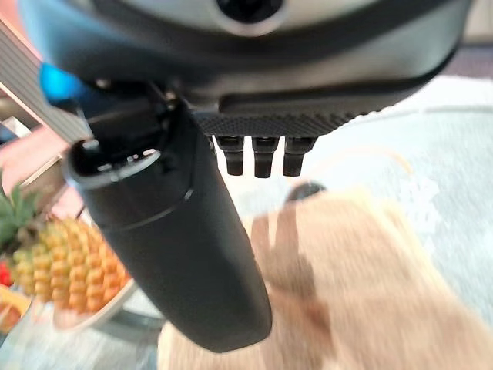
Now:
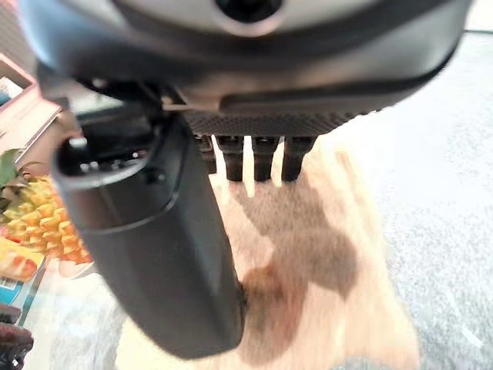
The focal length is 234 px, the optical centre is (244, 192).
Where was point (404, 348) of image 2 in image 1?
out of view
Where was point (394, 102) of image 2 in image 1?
on the gripper
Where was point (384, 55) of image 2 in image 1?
on the gripper
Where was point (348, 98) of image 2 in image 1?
on the gripper
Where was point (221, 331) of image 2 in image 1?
on the gripper
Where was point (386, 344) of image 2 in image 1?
out of view
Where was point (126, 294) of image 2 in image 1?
on the gripper
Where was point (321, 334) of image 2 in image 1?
out of view
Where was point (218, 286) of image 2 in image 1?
on the gripper
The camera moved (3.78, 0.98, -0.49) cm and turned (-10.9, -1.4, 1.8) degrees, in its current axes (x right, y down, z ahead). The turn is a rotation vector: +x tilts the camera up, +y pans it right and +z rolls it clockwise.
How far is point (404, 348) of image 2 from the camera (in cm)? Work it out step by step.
Same point in image 1: out of view, so can't triangulate
Estimated depth ≈ 11.3 cm
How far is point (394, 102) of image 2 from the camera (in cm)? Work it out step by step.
Same point in image 1: it moves with the camera, so can't triangulate
Estimated depth ≈ 5.8 cm
